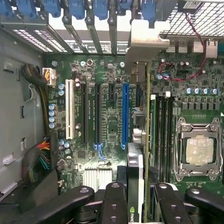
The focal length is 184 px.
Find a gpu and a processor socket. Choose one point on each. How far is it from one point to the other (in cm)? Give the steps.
Gpu: pixel (135, 161), depth ~ 12.7 cm
Processor socket: pixel (198, 152), depth ~ 28.5 cm
Offset across the image ~ 10.8 cm
Depth offset = 28.5 - 12.7 = 15.8 cm
Straight-line distance = sqrt(offset across the image**2 + depth offset**2) = sqrt(10.8**2 + 15.8**2) = 19.1 cm
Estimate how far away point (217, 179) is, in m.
0.296
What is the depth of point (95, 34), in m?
0.192
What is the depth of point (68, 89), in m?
0.263
